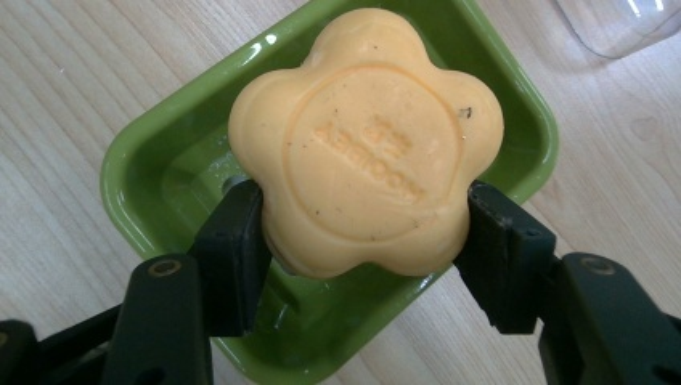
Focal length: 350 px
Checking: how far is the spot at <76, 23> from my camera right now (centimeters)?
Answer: Looks like 12.5 cm.
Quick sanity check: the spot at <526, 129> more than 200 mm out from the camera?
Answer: No.
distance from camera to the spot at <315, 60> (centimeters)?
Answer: Depth: 7.4 cm.
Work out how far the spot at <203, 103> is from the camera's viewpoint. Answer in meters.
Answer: The depth is 0.097 m.
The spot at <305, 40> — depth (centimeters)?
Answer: Close to 10.4 cm.
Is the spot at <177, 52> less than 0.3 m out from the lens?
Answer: Yes.
